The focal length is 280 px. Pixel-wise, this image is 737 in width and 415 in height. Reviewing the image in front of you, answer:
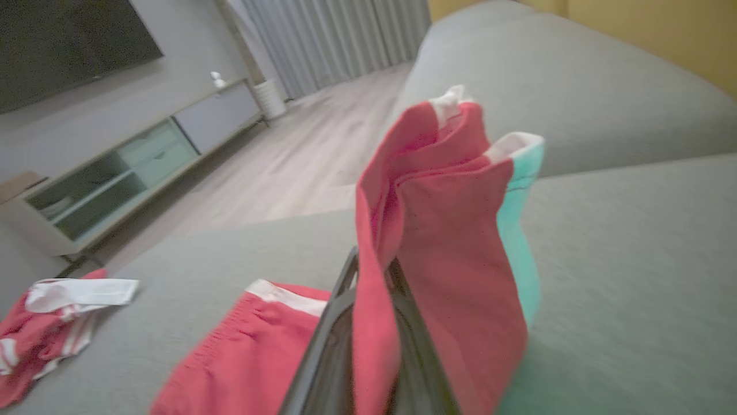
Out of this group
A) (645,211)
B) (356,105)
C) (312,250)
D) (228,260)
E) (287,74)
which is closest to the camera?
(645,211)

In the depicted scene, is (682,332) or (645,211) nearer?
(682,332)

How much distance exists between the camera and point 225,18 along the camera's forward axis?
2762 mm

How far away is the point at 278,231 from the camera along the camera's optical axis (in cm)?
38.2

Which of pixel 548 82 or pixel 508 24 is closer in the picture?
pixel 548 82

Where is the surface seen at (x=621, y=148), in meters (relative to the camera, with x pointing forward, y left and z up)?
(0.354, -0.324, 0.106)

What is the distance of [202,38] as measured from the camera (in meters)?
2.595

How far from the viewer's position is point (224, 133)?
2373 mm

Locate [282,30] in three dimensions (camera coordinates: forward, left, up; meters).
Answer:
(3.269, 1.014, 2.342)

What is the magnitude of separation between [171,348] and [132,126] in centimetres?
250.5

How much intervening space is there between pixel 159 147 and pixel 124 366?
2119 mm

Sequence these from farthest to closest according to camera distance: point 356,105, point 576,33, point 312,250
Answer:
1. point 356,105
2. point 576,33
3. point 312,250

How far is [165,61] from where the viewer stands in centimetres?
227.3

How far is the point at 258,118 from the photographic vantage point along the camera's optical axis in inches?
109.16

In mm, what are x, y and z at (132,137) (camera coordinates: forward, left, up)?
(1722, 1472, 582)

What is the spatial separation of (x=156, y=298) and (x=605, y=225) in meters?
0.467

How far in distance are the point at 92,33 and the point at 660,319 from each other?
2.893 m

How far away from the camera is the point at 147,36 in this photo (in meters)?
2.085

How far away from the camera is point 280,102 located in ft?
10.227

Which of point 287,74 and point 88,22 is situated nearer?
point 88,22

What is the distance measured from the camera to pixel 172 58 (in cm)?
232.7

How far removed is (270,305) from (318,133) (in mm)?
2053

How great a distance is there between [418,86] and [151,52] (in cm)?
246.7
